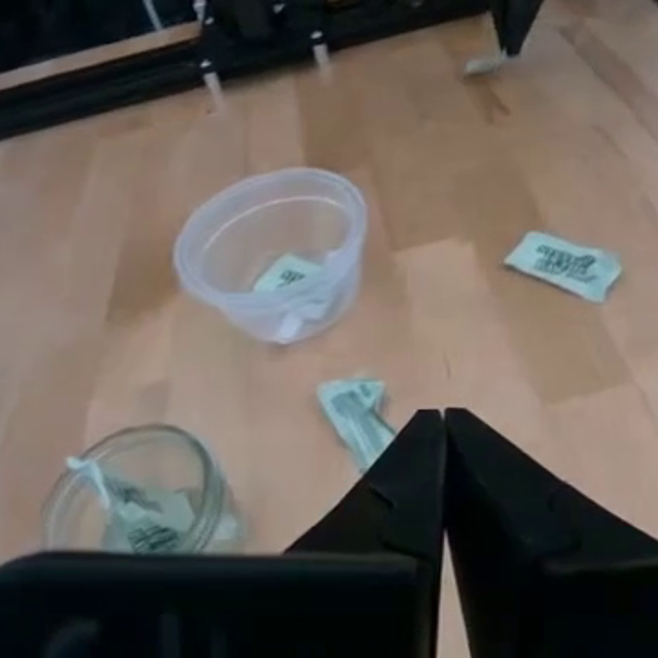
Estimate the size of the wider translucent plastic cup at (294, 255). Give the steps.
Actual span ≈ 10.0 cm
Endpoints: (174, 255), (360, 255)
Span in pixels = 360 - 174 = 186 px
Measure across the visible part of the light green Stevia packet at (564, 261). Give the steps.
Actual span ≈ 5.7 cm
Endpoints: (520, 243), (613, 282)
Span in pixels = √((613 - 520)² + (282 - 243)²) = 101 px
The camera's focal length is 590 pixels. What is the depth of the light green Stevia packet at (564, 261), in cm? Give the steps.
Distance = focal length × actual span / span in pixels = 590 × 5.7 / 101 = 33.3 cm
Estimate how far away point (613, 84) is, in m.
0.44
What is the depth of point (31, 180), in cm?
50.7
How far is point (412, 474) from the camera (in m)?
0.08
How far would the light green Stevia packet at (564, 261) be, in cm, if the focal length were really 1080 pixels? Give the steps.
Distance = focal length × actual span / span in pixels = 1080 × 5.7 / 101 = 61.0 cm
